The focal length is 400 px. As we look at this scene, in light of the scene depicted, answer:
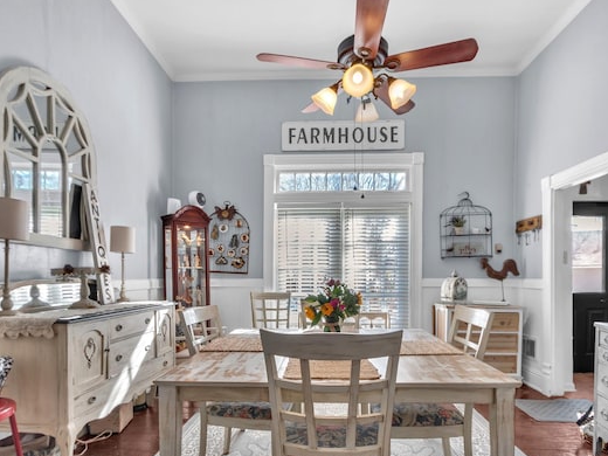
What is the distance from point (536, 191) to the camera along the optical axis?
4023 millimetres

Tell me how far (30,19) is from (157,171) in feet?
6.37

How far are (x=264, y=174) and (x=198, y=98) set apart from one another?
1.18 meters

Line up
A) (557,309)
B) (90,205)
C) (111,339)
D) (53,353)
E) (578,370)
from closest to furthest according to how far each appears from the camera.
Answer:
(53,353) < (111,339) < (90,205) < (557,309) < (578,370)

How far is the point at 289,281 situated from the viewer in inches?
181

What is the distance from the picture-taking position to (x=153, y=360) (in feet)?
9.47

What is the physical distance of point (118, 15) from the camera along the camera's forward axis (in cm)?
353

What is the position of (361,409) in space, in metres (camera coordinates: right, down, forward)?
(0.40, 1.25, 2.74)

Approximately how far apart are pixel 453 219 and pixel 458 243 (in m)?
0.28

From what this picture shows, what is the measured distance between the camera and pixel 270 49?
13.8ft

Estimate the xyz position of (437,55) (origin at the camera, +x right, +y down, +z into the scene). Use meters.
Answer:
(0.76, -0.97, 2.29)

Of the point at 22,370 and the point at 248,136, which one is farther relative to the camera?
the point at 248,136

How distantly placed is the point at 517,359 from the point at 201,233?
341 centimetres

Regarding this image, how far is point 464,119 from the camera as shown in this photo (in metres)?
4.52

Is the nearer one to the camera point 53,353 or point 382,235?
point 53,353

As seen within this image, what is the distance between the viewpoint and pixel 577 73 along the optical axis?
342 cm

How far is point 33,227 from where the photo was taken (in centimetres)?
243

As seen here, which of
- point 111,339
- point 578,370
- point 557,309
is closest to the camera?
point 111,339

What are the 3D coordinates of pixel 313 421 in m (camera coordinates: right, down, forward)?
(0.03, 0.65, 1.35)

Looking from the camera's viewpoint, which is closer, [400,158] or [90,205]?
[90,205]

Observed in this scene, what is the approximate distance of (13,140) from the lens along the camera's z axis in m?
2.31

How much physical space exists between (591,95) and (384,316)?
244 cm

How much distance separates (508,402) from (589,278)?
3.96 metres
